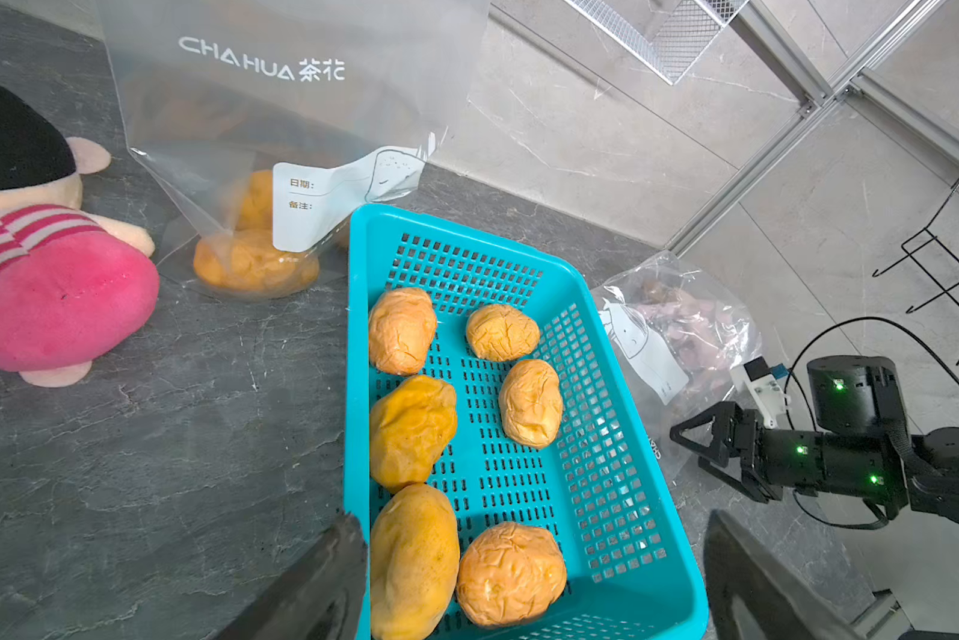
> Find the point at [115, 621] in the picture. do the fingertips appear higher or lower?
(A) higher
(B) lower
A
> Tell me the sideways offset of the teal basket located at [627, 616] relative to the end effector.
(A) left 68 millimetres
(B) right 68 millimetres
B
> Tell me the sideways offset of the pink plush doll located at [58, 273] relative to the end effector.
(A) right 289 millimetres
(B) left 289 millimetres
B
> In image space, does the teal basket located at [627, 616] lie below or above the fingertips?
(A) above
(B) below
B
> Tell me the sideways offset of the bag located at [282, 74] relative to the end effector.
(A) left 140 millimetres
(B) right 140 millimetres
A
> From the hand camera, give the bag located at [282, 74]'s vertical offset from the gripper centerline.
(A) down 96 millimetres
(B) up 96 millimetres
B
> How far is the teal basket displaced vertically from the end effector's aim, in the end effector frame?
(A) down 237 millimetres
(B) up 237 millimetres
A
